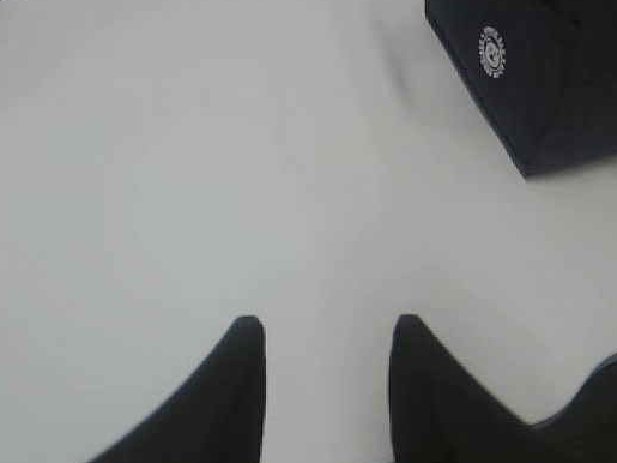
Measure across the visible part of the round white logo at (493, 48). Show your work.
Physical size ≈ 3.4 cm
Opposite edges: (493, 28), (493, 77)
Size in the image = 77 - 28 = 49 px
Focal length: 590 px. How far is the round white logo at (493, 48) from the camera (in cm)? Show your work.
Depth = focal length × physical size / size in the image = 590 × 3.4 / 49 = 40.9 cm
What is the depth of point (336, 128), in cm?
48.0
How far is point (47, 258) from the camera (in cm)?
45.9
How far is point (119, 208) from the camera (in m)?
0.475
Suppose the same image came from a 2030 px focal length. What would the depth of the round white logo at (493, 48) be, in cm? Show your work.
Depth = focal length × physical size / size in the image = 2030 × 3.4 / 49 = 140.9 cm
